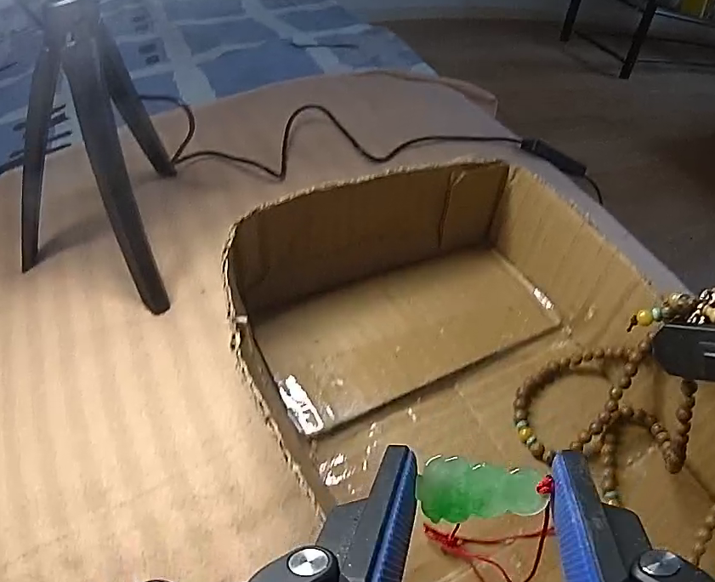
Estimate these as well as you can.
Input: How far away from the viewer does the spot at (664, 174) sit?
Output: About 103.5 cm from the camera.
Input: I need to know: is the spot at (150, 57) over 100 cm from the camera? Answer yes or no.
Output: No
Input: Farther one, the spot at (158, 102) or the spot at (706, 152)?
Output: It would be the spot at (706, 152).
